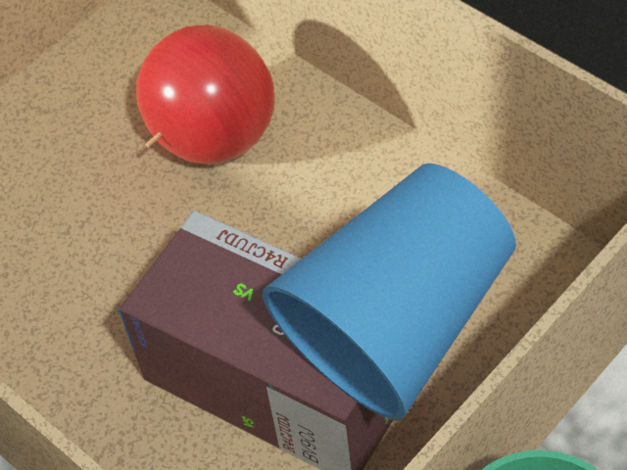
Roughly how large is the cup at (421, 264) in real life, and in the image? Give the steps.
True size ≈ 11.2 cm
Edge pixels: (317, 369), (488, 198)
Size in the image = √((488 − 317)² + (369 − 198)²) = 242 px
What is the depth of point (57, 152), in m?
0.809
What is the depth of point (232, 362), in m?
0.637
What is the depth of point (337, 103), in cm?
81.5
